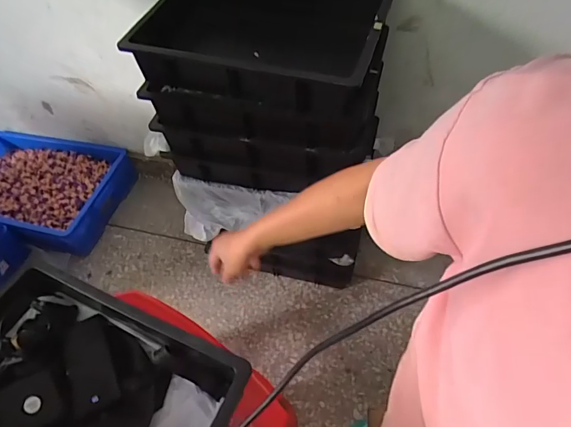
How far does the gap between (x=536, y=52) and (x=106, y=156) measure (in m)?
1.322

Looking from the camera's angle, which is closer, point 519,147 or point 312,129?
point 519,147

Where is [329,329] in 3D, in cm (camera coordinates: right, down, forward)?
(12.0, 31.8, 114.7)

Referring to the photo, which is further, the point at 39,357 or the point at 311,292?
the point at 311,292

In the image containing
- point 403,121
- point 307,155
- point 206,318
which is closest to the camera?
point 307,155

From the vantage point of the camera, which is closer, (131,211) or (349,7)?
(349,7)

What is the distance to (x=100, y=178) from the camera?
141.6 cm

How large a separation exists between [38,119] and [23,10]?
40.1 centimetres

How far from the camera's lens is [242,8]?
2.718 ft

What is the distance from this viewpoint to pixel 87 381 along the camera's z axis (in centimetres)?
63.2

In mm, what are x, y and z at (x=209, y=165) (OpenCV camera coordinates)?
(-167, -104, 892)

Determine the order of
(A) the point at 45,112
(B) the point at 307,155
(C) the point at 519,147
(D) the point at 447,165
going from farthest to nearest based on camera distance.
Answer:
(A) the point at 45,112, (B) the point at 307,155, (D) the point at 447,165, (C) the point at 519,147

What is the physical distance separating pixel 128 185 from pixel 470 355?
141.5 centimetres

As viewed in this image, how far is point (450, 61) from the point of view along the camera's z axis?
3.047ft

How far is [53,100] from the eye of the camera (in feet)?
4.432

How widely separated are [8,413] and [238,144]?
556 mm

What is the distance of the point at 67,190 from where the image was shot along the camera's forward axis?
137.9cm

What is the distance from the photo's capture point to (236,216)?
0.983 m

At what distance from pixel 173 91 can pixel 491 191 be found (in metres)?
0.709

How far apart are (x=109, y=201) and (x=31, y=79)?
1.523ft

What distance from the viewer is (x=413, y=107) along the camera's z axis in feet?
3.251

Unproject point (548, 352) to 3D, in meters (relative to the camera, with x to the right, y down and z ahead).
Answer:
(0.128, 0.068, 0.209)

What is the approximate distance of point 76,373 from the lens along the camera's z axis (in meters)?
0.634
